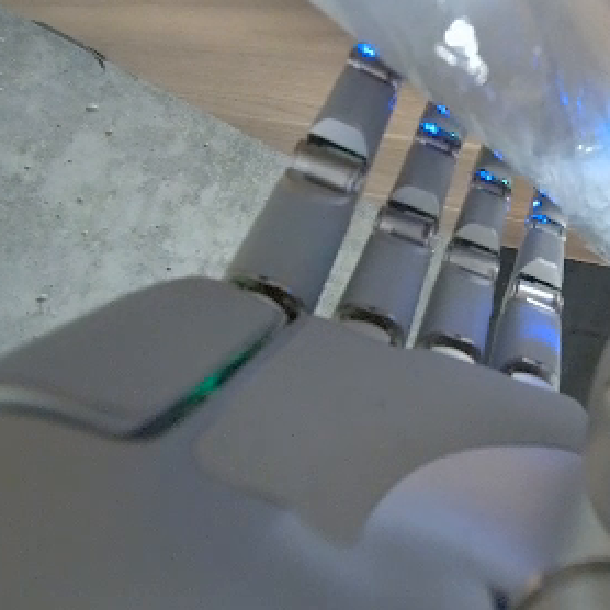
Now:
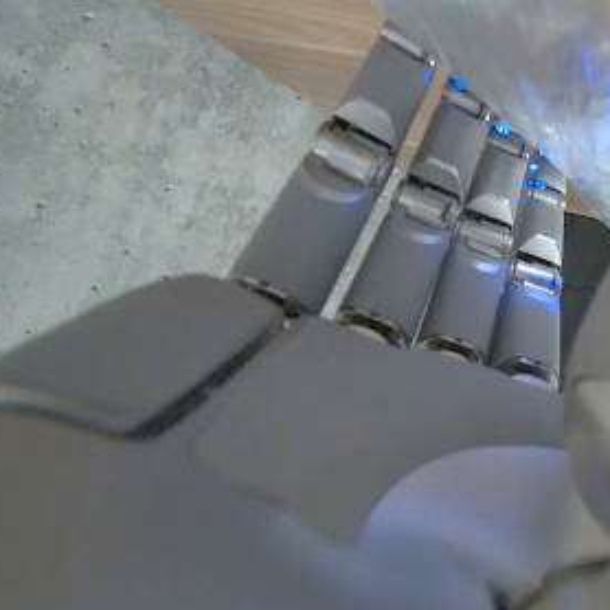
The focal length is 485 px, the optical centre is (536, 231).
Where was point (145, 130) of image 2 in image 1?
[147, 213]
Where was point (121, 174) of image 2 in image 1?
[122, 258]
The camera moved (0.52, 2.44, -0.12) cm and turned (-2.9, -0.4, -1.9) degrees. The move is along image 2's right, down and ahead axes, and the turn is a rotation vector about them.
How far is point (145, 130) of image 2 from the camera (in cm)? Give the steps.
In image 1: (147, 213)
Lens distortion: small, but non-square pixels can throw off triangulation
Depth by eye ≈ 30.4 cm
